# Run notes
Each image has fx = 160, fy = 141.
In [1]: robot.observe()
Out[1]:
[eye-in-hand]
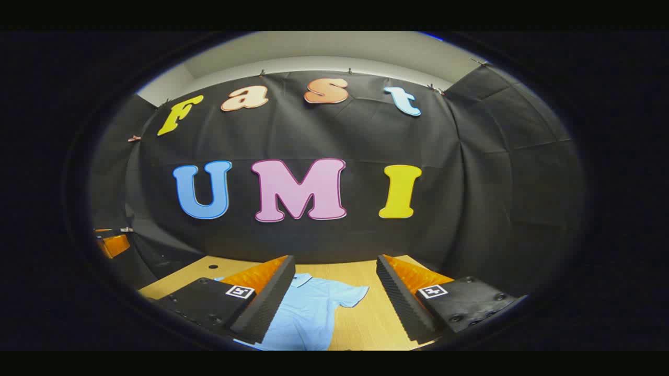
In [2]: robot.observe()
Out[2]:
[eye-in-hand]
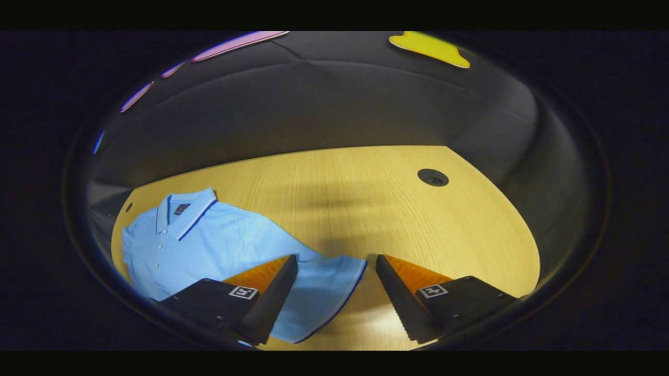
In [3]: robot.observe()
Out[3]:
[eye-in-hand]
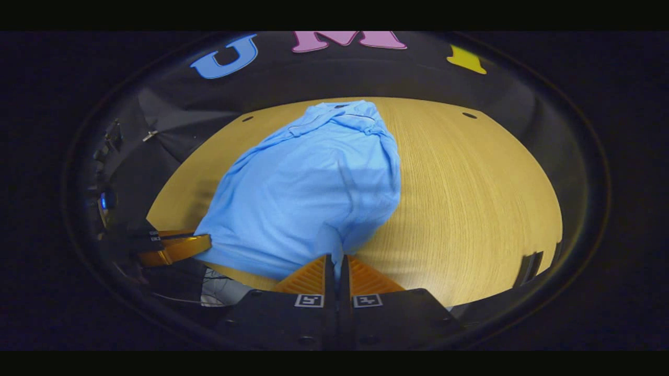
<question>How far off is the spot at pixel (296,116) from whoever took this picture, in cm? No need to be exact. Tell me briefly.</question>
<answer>It's 46 cm away.</answer>
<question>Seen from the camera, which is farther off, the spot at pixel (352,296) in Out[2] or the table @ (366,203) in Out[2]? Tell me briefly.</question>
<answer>The farther one is the table @ (366,203) in Out[2].</answer>
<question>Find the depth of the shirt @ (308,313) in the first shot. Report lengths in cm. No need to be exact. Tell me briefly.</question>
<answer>I'd estimate 37 cm.</answer>
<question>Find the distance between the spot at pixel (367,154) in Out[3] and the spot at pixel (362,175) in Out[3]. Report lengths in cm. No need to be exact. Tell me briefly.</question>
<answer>About 6 cm apart.</answer>
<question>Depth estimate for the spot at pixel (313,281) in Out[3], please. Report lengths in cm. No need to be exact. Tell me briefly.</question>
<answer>About 9 cm from the camera.</answer>
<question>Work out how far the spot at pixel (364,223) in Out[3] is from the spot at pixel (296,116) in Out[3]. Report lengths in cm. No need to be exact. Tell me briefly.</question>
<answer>Close to 48 cm.</answer>
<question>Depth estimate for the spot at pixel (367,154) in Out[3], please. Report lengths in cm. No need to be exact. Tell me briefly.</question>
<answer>Maybe 27 cm.</answer>
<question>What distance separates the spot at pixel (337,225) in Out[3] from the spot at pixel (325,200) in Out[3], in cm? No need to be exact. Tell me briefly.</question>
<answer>approx 5 cm</answer>
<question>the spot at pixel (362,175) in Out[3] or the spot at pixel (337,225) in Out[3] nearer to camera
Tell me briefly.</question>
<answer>That's the spot at pixel (337,225) in Out[3].</answer>
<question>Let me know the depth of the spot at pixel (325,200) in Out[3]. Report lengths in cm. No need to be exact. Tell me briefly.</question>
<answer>About 22 cm from the camera.</answer>
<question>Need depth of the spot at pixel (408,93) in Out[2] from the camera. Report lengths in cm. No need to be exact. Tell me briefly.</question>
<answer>That's 19 cm.</answer>
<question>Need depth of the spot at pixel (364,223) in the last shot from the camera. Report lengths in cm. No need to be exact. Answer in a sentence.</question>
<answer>The spot at pixel (364,223) in the last shot sits about 19 cm away.</answer>
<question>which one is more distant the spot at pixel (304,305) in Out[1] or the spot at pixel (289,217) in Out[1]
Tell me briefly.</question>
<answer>Looks like the spot at pixel (289,217) in Out[1].</answer>
